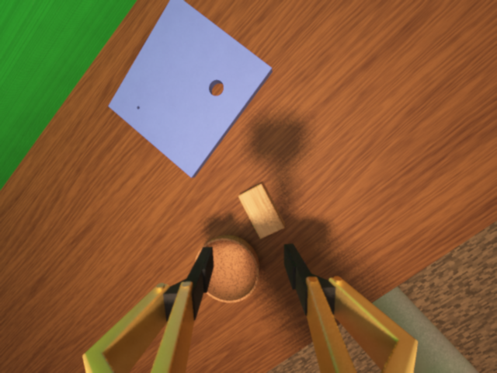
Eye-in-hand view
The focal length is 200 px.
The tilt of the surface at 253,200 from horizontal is 0°.
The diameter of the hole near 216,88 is 23 mm.
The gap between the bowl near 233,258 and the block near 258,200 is 17 mm.
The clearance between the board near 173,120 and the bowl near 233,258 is 100 mm.
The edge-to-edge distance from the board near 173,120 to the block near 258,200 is 77 mm.
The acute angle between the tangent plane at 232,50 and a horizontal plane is 0°.
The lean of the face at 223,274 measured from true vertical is 43°.
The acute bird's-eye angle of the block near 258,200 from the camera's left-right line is 62°.
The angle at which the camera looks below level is 78°.
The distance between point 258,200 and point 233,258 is 115 mm.
